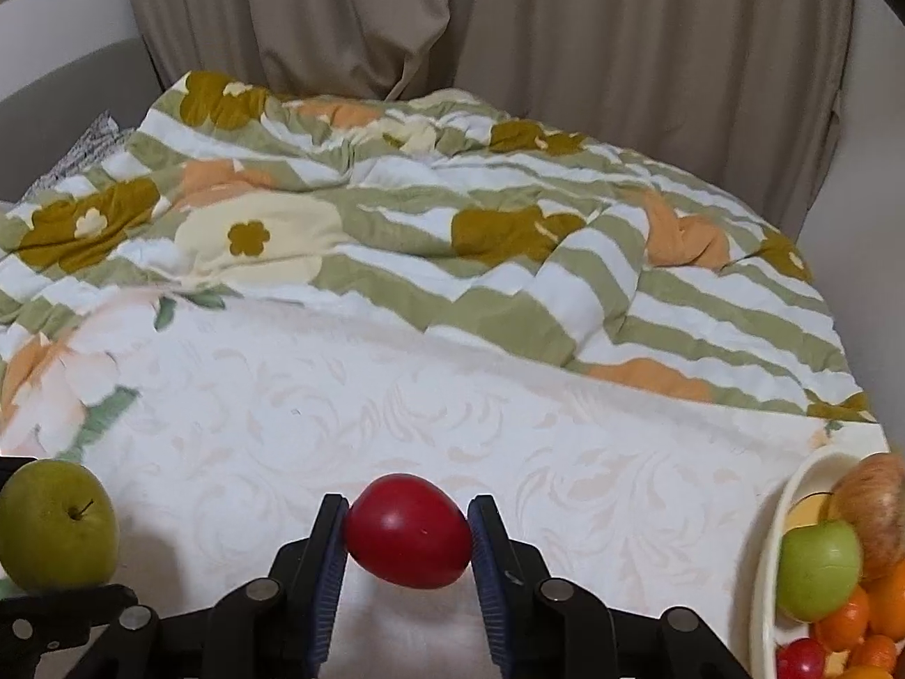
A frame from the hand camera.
Width-wise, the small red fruit at (405, 530) comes in at 3.4 cm.
The green apple at (53, 515) sits 9.8 cm from the camera.
The camera is separated from the small red fruit at (405, 530) by 10.4 cm.
